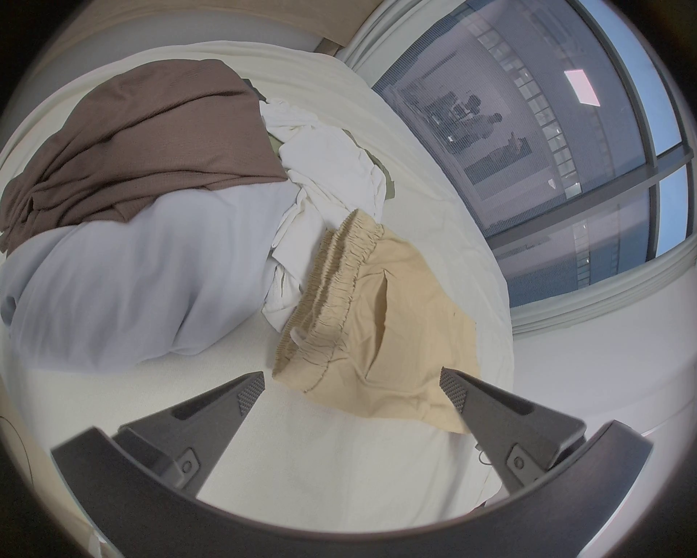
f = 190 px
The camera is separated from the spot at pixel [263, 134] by 0.171 m.
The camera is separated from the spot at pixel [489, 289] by 0.642 m.
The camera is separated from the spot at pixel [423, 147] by 0.725 m.
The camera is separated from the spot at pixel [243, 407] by 0.068 m.
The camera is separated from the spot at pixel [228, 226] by 0.149 m.
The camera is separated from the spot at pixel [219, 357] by 0.132 m.
